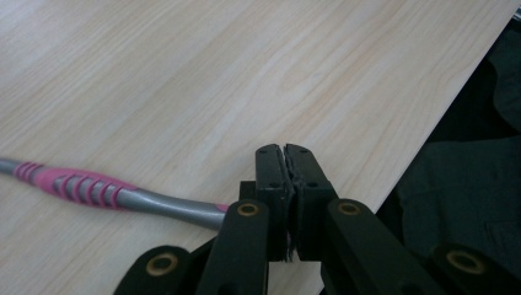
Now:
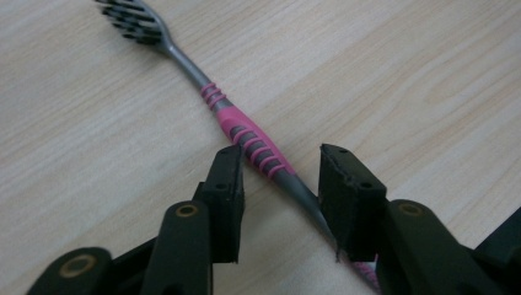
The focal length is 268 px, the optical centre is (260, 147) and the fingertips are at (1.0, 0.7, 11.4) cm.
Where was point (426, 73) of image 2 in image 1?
[276, 62]
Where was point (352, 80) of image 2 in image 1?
[200, 88]
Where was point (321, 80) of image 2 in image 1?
[167, 96]
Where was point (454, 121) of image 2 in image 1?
[314, 100]
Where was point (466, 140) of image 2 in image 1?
[331, 116]
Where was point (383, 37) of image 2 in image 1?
[226, 41]
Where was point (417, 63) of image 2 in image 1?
[264, 56]
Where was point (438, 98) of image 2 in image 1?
[292, 83]
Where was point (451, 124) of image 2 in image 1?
[312, 104]
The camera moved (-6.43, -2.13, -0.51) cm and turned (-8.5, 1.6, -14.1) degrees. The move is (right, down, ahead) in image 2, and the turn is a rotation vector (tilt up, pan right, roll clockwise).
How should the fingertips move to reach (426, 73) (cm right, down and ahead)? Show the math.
Match in image 1: (276, 62)
Lens distortion: small
Without the rotation = (276, 62) rotated by (8.5, -1.6, 14.1) degrees = (296, 23)
Disparity in x = 296 - 426 = -130 px
Pixels from centre = 296 - 260 = 36 px
Depth = (focal length * move right - pixels from centre * move ahead) / disparity = (268 * (-6.43) - 36 * (-0.51)) / (-130) = (-1723.24 - (-18.36)) / (-130) = -1704.88 / (-130) = 13.1 cm
Right of the camera = (x - centre x) * depth / focal length = (426 - 260) * 13.1 / 268 = 8.1 cm
Down from the camera = (y - centre y) * depth / focal length = (73 - 147) * 13.1 / 268 = -3.6 cm
Offset = (right, down, depth) - fingertips = (8.1, -3.6, 13.1) - (1.0, 0.7, 11.4) = (7.1, -4.3, 1.7) cm
Is that point where the fingertips would close? no
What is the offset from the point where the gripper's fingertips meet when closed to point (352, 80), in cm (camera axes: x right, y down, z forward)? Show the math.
Match in image 1: (200, 88)
Lens distortion: small
Without the rotation = (200, 88) rotated by (8.5, -1.6, 14.1) degrees = (211, 30)
Disparity in x = 211 - 352 = -141 px
Pixels from centre = 211 - 260 = -49 px
Depth = (focal length * move right - pixels from centre * move ahead) / disparity = (268 * (-6.43) - (-49) * (-0.51)) / (-141) = (-1723.24 - 24.99) / (-141) = -1748.23 / (-141) = 12.4 cm
Right of the camera = (x - centre x) * depth / focal length = (352 - 260) * 12.4 / 268 = 4.3 cm
Down from the camera = (y - centre y) * depth / focal length = (80 - 147) * 12.4 / 268 = -3.1 cm
Offset = (right, down, depth) - fingertips = (4.3, -3.1, 12.4) - (1.0, 0.7, 11.4) = (3.3, -3.8, 1.0) cm
Is that point where the fingertips would close? no
